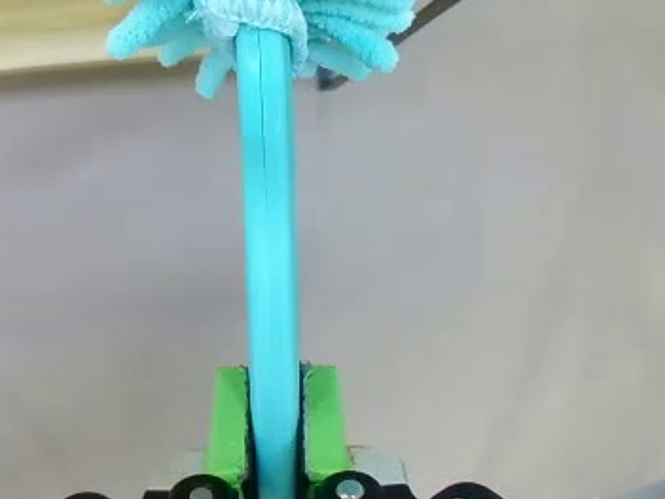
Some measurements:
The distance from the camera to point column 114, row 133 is 19.7 inches.
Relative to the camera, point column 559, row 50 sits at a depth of 22.6 inches.
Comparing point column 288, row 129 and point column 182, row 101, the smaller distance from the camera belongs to point column 288, row 129.
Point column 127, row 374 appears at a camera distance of 20.3 inches.
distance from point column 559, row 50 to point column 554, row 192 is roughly 5.0 inches
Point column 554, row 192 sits 22.9 inches from the camera.
